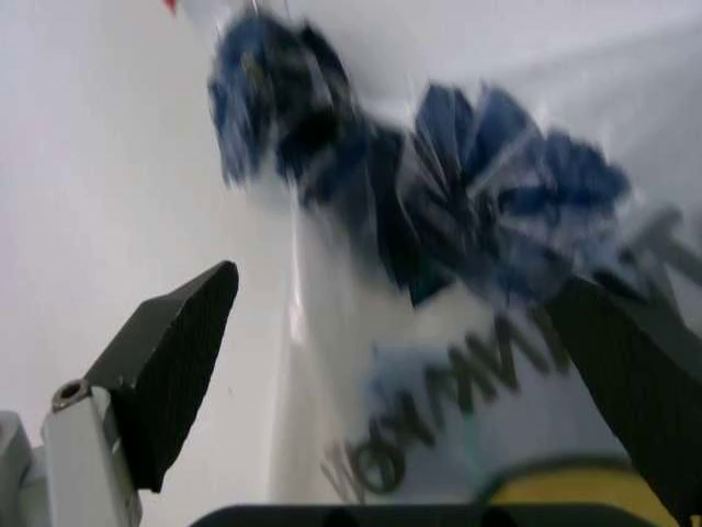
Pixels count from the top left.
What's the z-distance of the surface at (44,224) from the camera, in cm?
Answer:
approximately 25.7 centimeters
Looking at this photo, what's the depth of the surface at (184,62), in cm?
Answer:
approximately 18.4 centimeters
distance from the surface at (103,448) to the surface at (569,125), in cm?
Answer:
approximately 13.5 centimeters
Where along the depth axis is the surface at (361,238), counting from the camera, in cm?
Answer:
approximately 15.4 centimeters
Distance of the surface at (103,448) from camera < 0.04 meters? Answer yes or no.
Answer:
no
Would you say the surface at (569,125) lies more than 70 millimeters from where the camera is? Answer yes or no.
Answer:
yes
